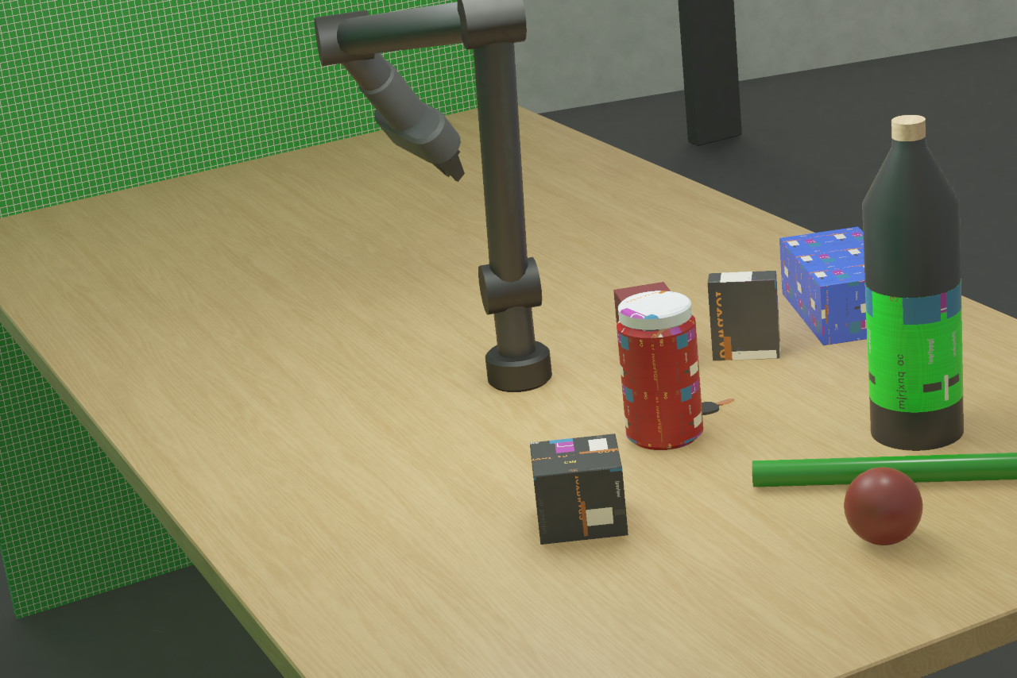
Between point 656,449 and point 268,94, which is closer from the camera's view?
point 656,449

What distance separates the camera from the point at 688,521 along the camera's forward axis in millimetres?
1785

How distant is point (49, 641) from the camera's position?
9.842 feet

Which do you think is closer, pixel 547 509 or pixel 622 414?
pixel 547 509

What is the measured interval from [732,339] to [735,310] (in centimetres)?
3.4

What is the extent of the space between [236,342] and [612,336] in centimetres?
44.6

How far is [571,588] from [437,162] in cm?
72.2

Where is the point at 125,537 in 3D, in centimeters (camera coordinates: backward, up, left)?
(-311.6, -31.2, 60.2)

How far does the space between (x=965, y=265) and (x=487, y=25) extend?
2380mm

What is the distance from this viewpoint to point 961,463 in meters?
1.789

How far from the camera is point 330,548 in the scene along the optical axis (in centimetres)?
180.8

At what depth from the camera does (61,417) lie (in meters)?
3.010

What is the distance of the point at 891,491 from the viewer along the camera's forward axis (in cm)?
167.4

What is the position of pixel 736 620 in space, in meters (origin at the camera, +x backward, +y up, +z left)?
(-1.618, -0.229, -0.186)

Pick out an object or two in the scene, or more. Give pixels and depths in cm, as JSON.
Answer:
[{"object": "box", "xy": [578, 489], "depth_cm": 175.4}, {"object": "ball", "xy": [883, 506], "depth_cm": 167.1}]

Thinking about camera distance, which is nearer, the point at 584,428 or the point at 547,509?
the point at 547,509

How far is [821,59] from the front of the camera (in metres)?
5.604

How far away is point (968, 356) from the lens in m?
2.064
